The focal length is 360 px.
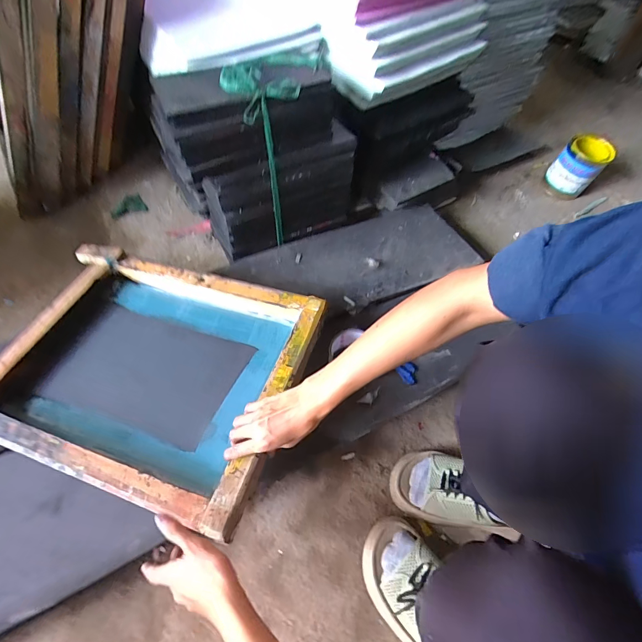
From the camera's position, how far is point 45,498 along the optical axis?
1.713 feet

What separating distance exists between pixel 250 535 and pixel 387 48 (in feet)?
2.971

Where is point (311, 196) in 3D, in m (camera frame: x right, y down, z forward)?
(-0.021, -0.263, 0.762)

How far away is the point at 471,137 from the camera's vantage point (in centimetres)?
108.8

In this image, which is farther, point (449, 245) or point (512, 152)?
point (512, 152)

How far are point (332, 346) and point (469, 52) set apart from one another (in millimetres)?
742

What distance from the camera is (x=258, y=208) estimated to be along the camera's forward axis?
27.48 inches

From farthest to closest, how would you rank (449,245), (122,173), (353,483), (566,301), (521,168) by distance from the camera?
1. (521,168)
2. (122,173)
3. (449,245)
4. (353,483)
5. (566,301)

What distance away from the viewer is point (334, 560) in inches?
21.10

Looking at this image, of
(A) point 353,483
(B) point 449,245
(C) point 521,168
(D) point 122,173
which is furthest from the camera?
(C) point 521,168

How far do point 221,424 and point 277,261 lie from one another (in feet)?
1.150

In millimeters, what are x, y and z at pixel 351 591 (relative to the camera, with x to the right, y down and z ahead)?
(44, 389, 516)

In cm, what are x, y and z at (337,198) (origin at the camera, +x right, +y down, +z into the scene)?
(3.7, -27.0, 79.1)

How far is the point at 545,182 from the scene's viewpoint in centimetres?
108.0

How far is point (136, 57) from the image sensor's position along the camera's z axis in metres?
0.848

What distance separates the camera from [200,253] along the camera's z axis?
83.5cm

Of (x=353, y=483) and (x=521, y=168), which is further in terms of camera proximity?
(x=521, y=168)

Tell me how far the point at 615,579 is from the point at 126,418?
1.834 ft

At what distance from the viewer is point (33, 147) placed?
0.772 metres

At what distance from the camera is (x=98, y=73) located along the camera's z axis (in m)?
0.777

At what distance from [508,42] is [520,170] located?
0.330 metres

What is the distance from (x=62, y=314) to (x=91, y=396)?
188mm

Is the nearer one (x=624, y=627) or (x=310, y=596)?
(x=624, y=627)
